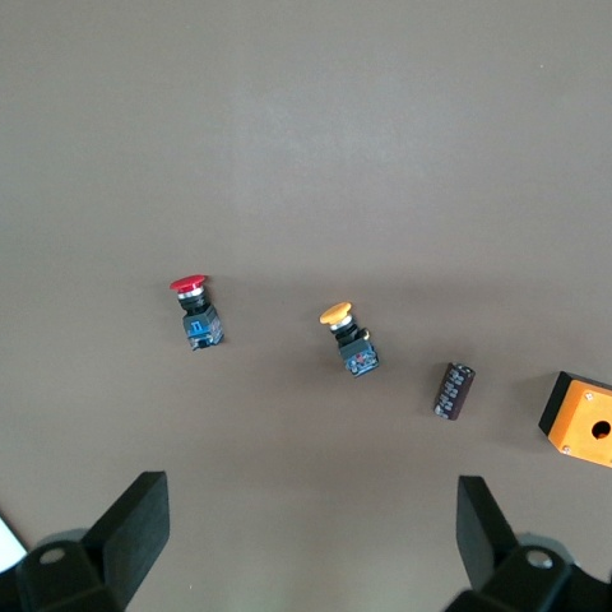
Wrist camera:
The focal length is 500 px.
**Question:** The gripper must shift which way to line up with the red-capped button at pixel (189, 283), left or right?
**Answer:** left

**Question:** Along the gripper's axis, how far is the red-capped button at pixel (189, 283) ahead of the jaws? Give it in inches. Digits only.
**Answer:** 14.9

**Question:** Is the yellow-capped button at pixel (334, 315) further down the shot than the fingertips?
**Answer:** no

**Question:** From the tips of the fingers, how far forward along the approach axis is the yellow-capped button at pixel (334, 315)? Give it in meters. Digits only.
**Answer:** 0.380

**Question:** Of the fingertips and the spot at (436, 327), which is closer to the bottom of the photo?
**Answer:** the fingertips

